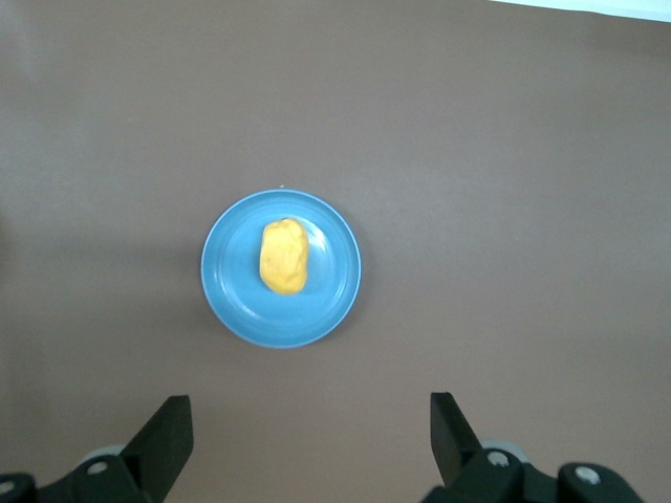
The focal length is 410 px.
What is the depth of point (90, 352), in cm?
52.4
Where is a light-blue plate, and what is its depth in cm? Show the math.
Position in the image: (268, 319)
Opposite edges: (201, 268), (360, 268)
Size in the image = 360 - 201 = 159 px
Physical size ≈ 19.6 cm
Depth = focal length · physical size / size in the image = 410 · 19.6 / 159 = 50.5 cm
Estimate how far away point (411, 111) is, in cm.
51.7
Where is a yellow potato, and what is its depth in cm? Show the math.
Position in the image: (283, 264)
Opposite edges: (281, 293), (286, 218)
Size in the image = √((286 - 281)² + (293 - 218)²) = 75 px
Physical size ≈ 8.9 cm
Depth = focal length · physical size / size in the image = 410 · 8.9 / 75 = 48.7 cm
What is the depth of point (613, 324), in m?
0.54
